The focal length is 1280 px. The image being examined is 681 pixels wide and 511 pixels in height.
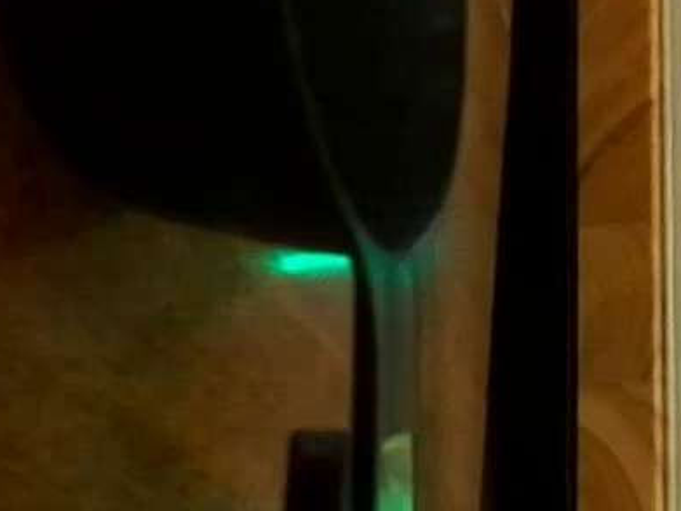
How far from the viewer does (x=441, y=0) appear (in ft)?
0.662

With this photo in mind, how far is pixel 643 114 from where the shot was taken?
1.592 feet

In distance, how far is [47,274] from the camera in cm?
15.7

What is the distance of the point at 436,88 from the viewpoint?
7.74 inches

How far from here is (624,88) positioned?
1.609 feet

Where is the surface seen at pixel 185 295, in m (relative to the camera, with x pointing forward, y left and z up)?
(0.193, 0.023, -0.006)

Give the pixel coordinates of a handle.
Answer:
(392, 391)

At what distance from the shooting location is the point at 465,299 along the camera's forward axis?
0.350 m

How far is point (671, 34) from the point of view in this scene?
1.644 feet

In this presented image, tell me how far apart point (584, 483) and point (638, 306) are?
68 millimetres

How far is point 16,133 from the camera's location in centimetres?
15.3

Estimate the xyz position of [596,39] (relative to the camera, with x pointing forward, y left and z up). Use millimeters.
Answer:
(498, -98, 82)
